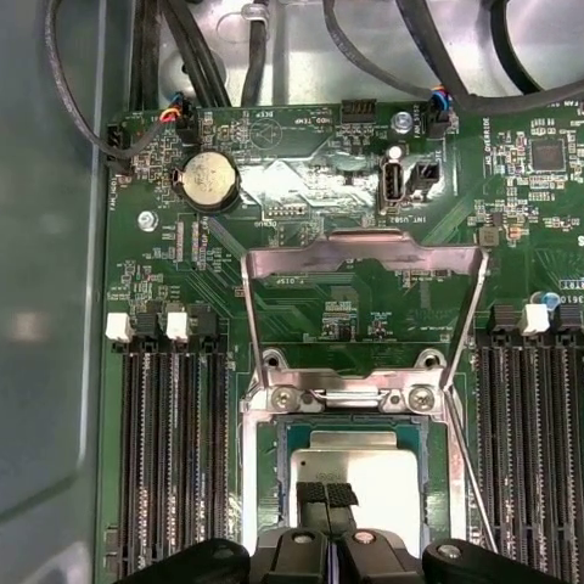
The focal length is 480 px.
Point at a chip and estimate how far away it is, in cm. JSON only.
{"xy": [546, 151], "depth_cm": 17.3}
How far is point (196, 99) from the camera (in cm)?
20.0
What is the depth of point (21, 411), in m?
0.133
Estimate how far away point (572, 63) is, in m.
0.189
